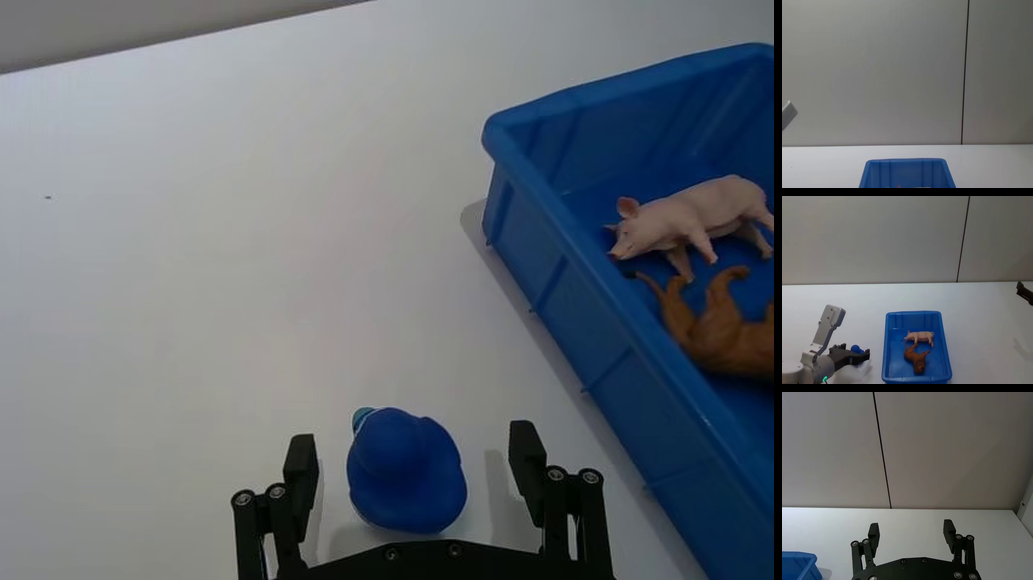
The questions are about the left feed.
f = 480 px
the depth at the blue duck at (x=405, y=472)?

16.2 cm

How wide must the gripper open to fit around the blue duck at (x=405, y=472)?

4.5 cm

